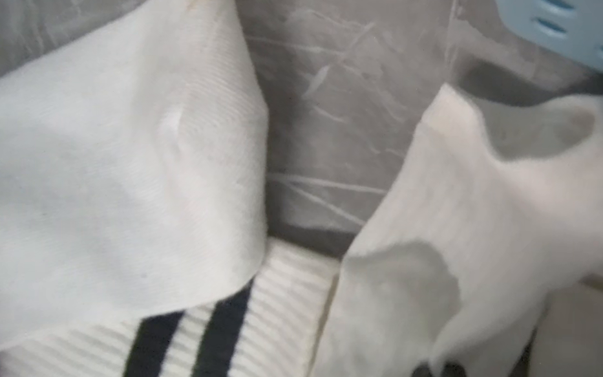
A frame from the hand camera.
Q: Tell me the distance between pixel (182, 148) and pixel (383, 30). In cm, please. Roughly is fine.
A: 6 cm
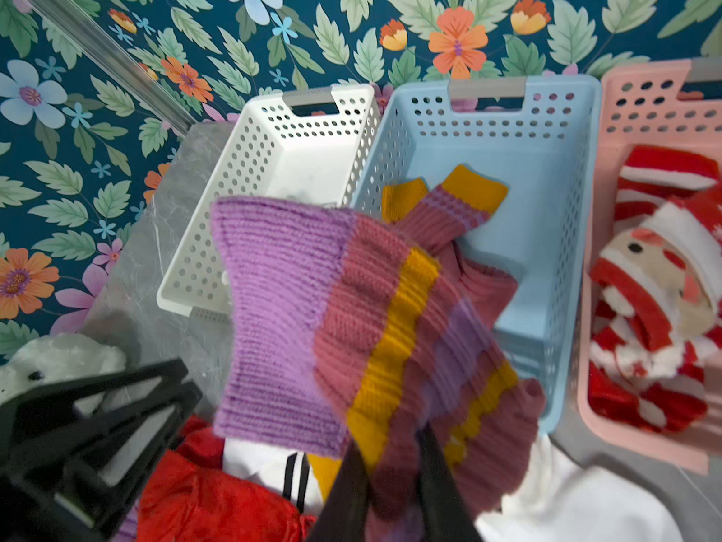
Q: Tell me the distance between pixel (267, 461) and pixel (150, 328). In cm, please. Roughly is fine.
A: 28 cm
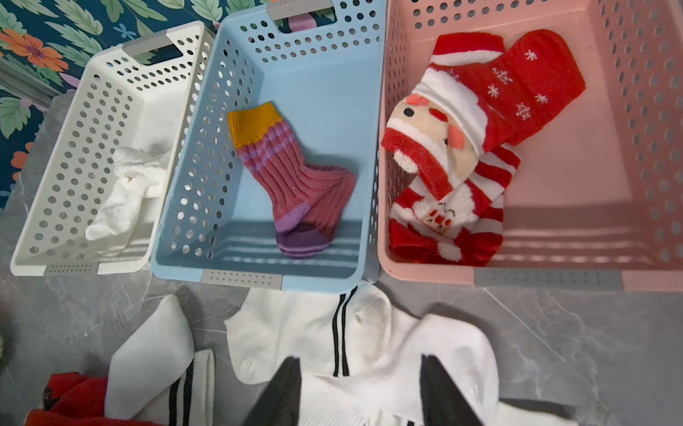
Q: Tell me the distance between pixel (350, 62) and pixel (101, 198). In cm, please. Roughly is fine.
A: 39 cm
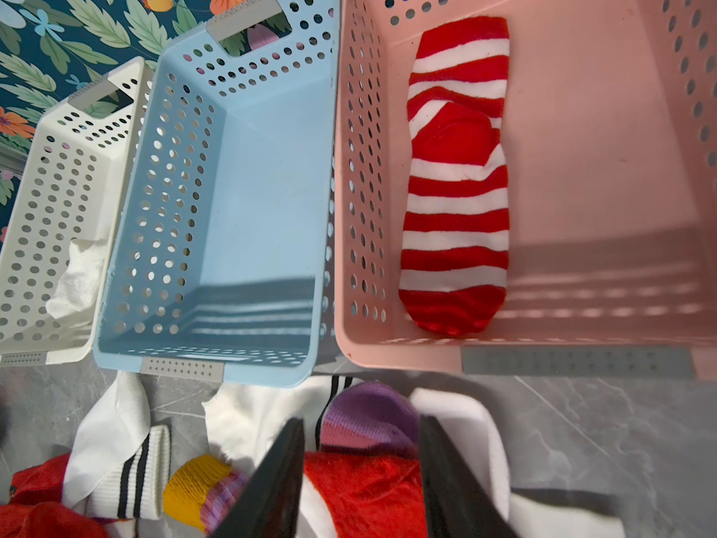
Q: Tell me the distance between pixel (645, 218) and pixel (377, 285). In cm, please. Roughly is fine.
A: 17 cm
